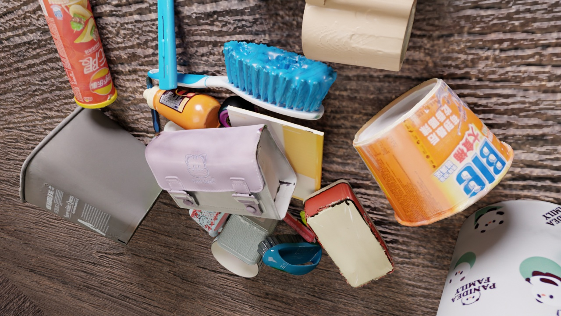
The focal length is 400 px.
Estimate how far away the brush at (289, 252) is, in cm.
72.1
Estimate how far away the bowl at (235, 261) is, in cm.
85.5
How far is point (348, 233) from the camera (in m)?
0.611
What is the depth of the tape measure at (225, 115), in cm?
62.5
